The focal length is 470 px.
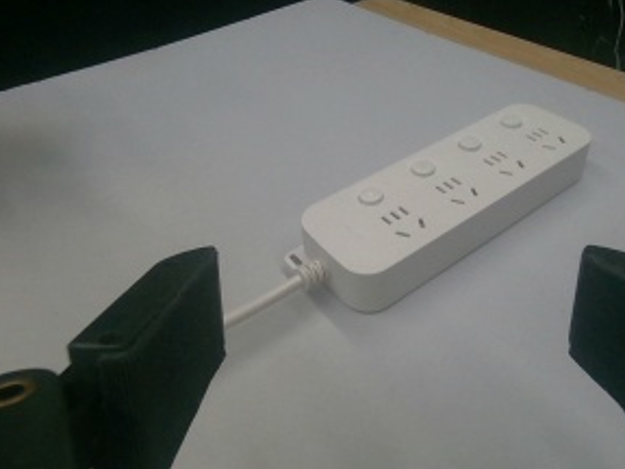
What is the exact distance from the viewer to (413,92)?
17.26 inches

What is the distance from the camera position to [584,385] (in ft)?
0.696

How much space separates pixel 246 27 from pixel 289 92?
0.199 metres

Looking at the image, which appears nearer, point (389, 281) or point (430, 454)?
point (430, 454)

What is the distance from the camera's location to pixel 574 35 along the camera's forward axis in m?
1.747

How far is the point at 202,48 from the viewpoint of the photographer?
1.829 feet

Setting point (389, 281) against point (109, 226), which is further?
point (109, 226)

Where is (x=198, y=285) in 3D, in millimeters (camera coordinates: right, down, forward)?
(-20, 9, 84)

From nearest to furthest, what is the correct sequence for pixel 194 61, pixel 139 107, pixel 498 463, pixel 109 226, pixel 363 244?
pixel 498 463 → pixel 363 244 → pixel 109 226 → pixel 139 107 → pixel 194 61

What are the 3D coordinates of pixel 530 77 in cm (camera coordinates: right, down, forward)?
(20.9, -15.1, 43.9)

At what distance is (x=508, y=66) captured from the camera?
46.1 cm

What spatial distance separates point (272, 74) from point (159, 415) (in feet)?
1.514

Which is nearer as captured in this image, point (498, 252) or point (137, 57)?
point (498, 252)

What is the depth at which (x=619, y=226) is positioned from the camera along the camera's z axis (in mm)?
285

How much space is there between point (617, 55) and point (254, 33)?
1668 mm

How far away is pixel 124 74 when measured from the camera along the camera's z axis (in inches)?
20.55

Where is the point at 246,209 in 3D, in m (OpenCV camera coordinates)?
(-0.045, -0.017, 0.333)

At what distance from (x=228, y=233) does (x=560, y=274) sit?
206 mm

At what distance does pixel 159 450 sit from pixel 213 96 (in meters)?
0.434

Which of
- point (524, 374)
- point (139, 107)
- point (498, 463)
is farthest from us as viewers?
point (139, 107)

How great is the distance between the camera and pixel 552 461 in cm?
18.9

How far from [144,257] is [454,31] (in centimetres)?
48.1

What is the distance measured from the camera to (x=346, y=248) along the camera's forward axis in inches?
9.82
